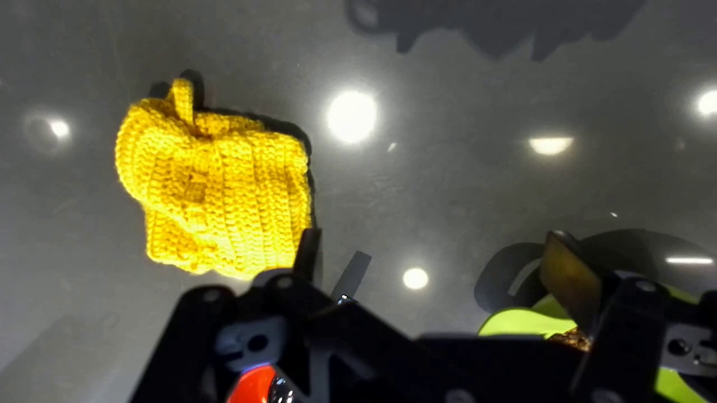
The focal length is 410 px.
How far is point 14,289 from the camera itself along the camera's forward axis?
0.487 m

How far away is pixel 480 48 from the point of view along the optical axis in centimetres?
32.2

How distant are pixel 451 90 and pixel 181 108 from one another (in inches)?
8.76

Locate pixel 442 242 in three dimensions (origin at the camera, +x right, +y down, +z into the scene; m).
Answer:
(0.080, 0.039, 0.401)

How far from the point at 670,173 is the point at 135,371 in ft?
2.059

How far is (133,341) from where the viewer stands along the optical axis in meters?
0.504

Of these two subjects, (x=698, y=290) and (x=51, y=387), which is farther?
(x=51, y=387)

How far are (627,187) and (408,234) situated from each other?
0.195 metres

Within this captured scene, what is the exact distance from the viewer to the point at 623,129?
1.106 ft

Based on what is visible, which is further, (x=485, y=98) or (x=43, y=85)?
(x=43, y=85)

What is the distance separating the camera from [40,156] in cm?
40.6

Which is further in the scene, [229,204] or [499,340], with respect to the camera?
[229,204]

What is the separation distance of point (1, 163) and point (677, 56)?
0.613 metres

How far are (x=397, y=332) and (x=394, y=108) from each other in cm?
28.2

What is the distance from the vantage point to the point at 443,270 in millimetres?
414

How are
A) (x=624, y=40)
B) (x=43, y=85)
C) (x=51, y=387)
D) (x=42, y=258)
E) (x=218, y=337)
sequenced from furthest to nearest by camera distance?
(x=51, y=387) > (x=42, y=258) > (x=43, y=85) > (x=624, y=40) > (x=218, y=337)

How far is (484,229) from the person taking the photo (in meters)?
0.390

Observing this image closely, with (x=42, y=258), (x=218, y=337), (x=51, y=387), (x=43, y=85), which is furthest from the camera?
(x=51, y=387)

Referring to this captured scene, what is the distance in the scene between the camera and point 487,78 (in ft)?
1.086

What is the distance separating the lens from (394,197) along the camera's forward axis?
0.385 meters

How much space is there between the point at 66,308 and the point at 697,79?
0.671 metres

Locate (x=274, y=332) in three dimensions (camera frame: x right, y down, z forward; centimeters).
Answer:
(-2.4, 3.6, 11.4)

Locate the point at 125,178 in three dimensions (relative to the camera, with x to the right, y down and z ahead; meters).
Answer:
(-0.204, -0.021, 0.357)
